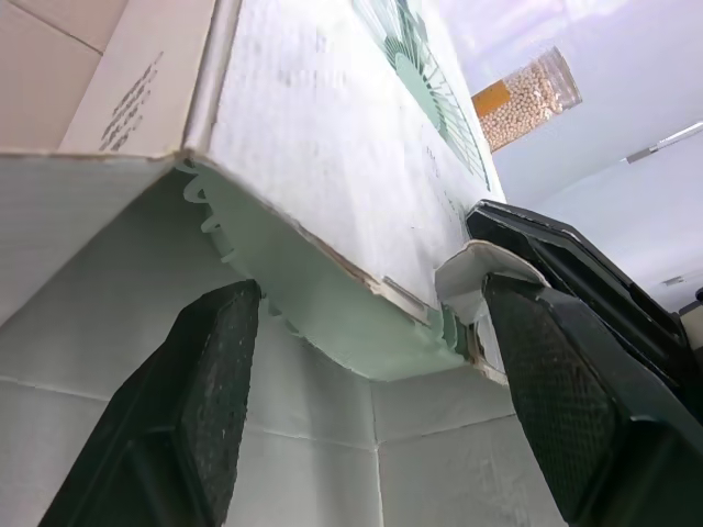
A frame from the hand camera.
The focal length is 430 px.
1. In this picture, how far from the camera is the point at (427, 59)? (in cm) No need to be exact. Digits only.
18
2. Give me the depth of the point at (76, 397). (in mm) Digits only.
113
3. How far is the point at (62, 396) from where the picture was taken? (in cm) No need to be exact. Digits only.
11
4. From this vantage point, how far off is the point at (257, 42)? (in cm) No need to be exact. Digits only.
7
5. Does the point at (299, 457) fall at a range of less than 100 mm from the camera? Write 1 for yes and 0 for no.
0
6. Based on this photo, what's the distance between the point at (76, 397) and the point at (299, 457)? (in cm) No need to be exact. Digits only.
9
